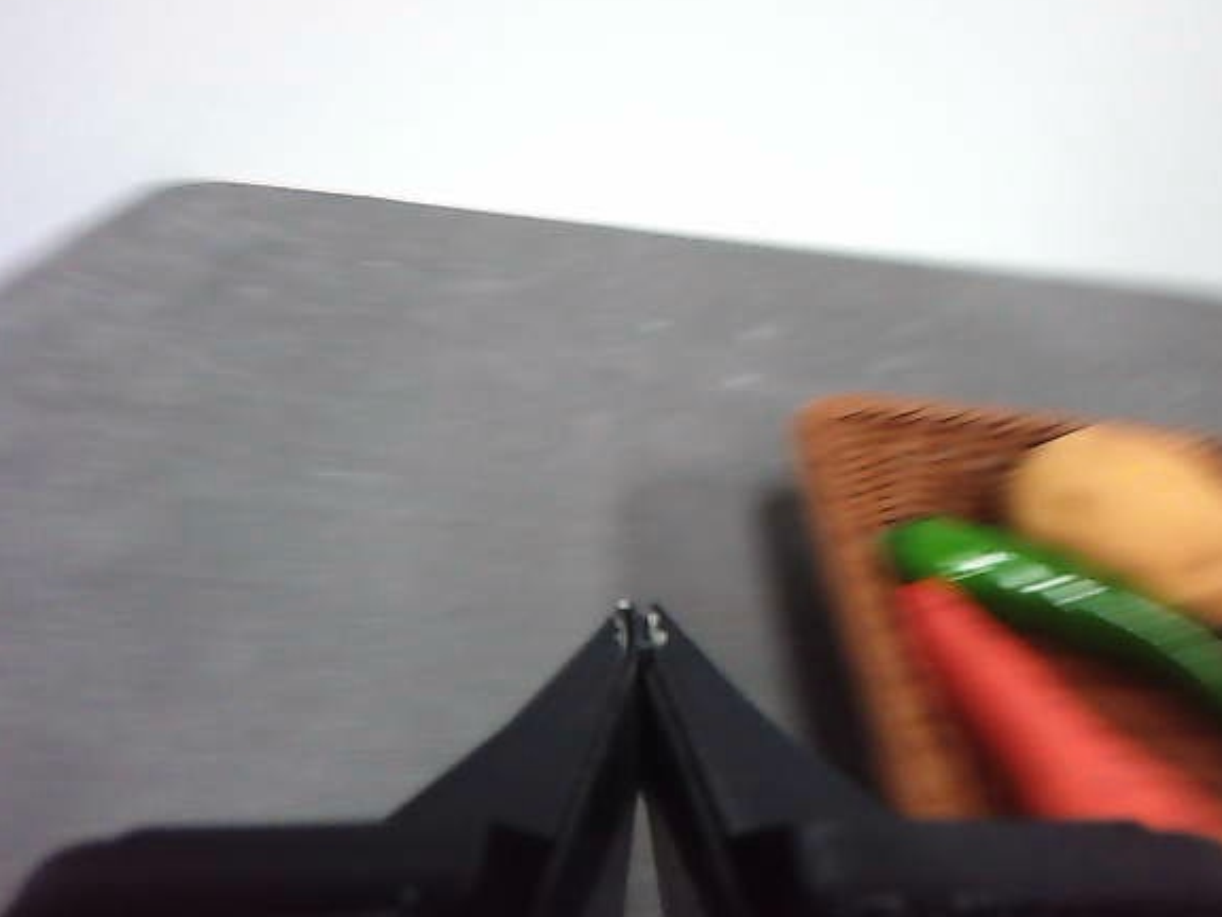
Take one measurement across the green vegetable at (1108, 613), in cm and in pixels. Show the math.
Real span ~ 2.4 cm
Edge pixels: (1090, 651), (1121, 588)
Span in pixels = sqrt((1121 - 1090)**2 + (651 - 588)**2) = 70 px
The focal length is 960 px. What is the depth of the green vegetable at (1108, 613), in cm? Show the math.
Depth = focal length * real span / span in pixels = 960 * 2.4 / 70 = 32.9 cm
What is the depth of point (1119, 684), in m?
0.333
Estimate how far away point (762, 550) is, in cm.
39.8
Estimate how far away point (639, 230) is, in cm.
77.1
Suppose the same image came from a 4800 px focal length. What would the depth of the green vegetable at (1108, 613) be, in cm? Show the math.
Depth = focal length * real span / span in pixels = 4800 * 2.4 / 70 = 164.6 cm
